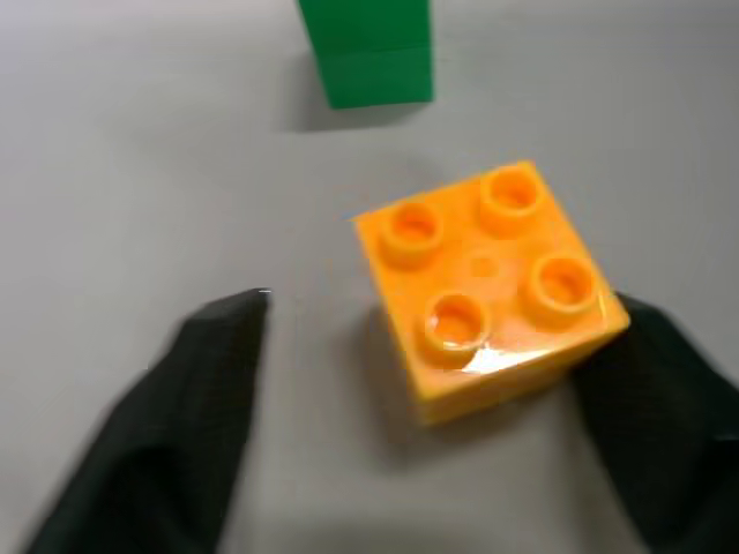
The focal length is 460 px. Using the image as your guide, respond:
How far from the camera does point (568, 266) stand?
0.077 meters

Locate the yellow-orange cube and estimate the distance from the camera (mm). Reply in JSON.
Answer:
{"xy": [485, 290], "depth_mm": 79}

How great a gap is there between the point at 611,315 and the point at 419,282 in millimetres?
33

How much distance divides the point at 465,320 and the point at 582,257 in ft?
0.073

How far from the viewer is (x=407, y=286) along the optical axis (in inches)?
3.16

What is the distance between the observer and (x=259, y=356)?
0.301 feet

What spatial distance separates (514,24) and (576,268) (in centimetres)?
10.1

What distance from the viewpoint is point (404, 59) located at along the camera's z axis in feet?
0.387

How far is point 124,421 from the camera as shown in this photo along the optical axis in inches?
2.42

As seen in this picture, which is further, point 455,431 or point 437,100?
point 437,100

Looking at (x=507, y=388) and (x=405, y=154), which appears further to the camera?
(x=405, y=154)

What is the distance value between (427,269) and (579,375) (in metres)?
0.039

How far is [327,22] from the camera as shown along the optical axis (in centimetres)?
10.8

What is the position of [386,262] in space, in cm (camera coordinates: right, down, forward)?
(0.3, -0.3, 8.2)

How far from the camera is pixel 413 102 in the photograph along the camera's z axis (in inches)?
5.24

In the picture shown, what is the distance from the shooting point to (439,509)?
9.0 cm

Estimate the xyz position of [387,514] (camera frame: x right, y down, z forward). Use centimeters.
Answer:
(0.4, 4.7, 9.0)
